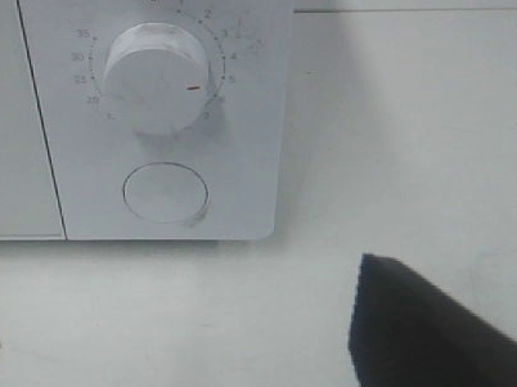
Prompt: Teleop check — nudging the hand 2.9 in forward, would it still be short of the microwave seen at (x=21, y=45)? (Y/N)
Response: Y.

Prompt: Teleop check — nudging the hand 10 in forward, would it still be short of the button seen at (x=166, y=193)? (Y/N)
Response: N.

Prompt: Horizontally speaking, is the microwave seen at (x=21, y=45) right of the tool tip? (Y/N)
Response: N.

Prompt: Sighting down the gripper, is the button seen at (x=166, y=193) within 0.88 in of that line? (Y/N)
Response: N.

